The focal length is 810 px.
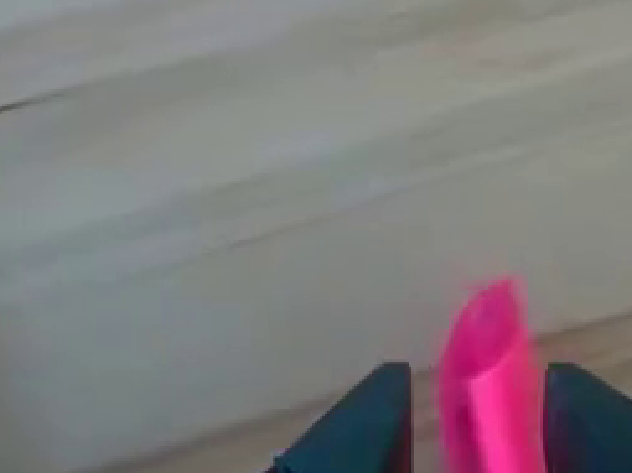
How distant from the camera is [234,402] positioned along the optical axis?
5.02 inches

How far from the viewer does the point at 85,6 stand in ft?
0.464

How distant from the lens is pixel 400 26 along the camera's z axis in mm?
136

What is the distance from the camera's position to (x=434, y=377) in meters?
0.125

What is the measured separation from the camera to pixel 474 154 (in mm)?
131

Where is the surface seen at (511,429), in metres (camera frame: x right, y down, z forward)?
(0.030, 0.030, 0.120)

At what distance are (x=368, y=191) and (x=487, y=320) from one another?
2.8 centimetres

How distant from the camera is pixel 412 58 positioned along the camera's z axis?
0.443ft

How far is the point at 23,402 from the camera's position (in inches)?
5.14

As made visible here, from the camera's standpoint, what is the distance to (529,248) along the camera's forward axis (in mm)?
127

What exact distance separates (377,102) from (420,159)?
1.2 cm

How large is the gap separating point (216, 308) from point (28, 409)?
33 millimetres

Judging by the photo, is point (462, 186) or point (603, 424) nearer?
point (603, 424)

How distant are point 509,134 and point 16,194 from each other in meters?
0.081

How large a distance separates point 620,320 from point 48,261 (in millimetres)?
92

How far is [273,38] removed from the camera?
0.451ft

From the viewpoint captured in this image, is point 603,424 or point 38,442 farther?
point 38,442

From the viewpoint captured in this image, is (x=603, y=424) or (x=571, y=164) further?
(x=571, y=164)

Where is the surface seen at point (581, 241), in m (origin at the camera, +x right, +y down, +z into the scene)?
(0.043, 0.001, 0.127)

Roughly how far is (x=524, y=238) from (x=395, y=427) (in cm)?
5.5

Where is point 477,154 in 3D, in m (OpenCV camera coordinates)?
(0.027, -0.013, 0.131)
